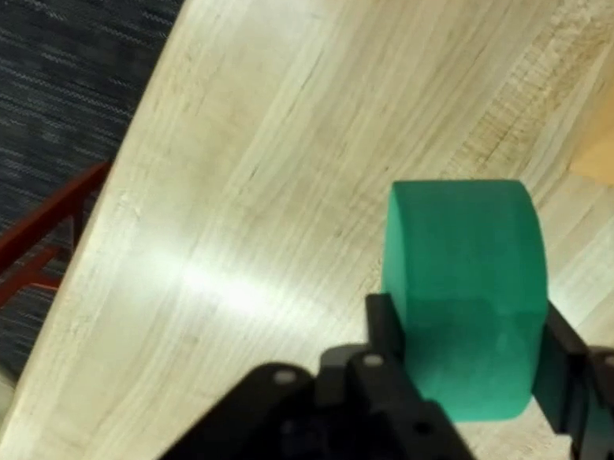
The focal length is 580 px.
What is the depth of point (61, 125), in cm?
127.8
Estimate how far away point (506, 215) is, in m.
0.154
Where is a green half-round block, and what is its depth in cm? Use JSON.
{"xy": [466, 272], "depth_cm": 14.6}
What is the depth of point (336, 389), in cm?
12.3
